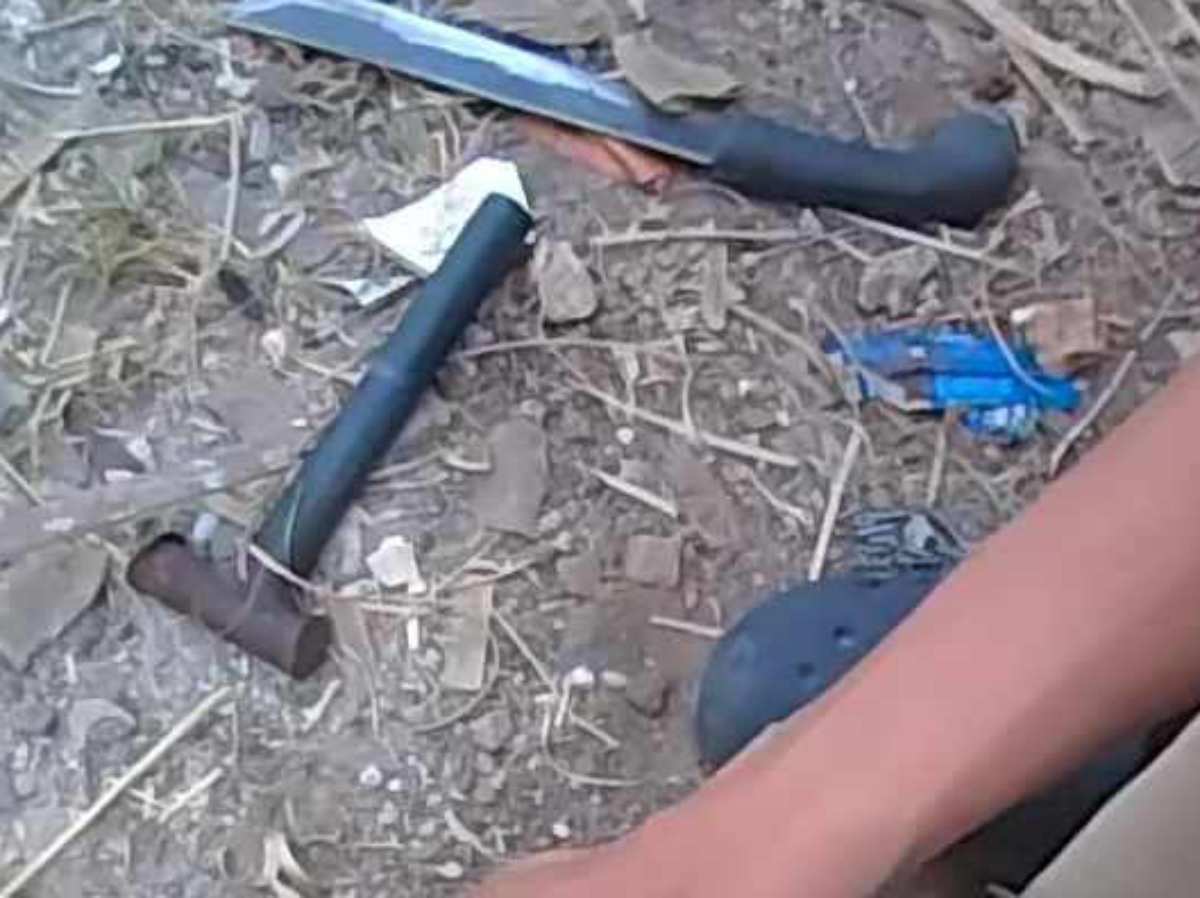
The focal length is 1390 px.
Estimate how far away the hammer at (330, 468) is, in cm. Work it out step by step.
Edge pixels: (493, 193), (256, 661)
Actual size across the view ~ 22.2 cm
Size in pixels = sqrt((493 - 256)**2 + (661 - 193)**2) = 525 px
Depth = focal length * actual size / size in pixels = 1390 * 22.2 / 525 = 58.8 cm
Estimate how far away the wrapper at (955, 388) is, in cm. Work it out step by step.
Edge pixels: (831, 338), (1071, 412)
Actual size across the view ~ 11.5 cm
Size in pixels = sqrt((1071 - 831)**2 + (412 - 338)**2) = 251 px
Depth = focal length * actual size / size in pixels = 1390 * 11.5 / 251 = 63.7 cm
